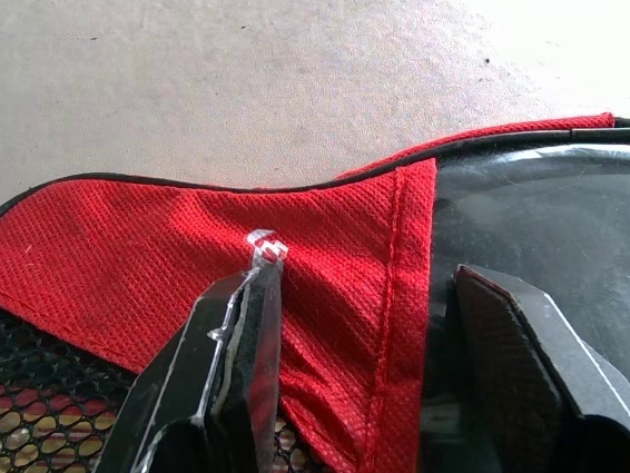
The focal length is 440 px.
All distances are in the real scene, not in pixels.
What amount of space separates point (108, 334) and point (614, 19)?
0.18 m

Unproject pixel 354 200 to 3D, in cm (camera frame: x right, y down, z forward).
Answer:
(1.0, -0.9, 10.6)

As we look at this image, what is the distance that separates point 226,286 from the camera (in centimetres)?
8.1

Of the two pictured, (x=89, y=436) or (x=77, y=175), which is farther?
(x=77, y=175)

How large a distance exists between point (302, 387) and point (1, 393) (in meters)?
0.07

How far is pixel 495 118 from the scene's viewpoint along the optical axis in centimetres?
12.8

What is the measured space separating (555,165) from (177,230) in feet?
0.33

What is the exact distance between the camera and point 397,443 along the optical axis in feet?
0.27

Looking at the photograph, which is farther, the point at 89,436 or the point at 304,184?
the point at 304,184

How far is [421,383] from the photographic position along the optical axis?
8.7 cm

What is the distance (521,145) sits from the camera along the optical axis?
118 mm

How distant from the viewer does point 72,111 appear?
5.59 inches

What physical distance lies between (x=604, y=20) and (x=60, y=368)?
18.8 centimetres

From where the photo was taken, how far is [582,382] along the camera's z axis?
60 millimetres

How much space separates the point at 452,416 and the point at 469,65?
106mm

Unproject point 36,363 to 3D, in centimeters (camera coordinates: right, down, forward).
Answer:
(-6.5, 2.9, 10.1)

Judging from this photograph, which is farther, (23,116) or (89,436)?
(23,116)

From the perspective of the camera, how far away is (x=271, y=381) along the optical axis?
79mm

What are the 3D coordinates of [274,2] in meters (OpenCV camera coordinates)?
(-0.015, -0.085, 0.158)

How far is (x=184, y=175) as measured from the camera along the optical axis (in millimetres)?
129

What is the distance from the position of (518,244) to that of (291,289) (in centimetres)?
5.5
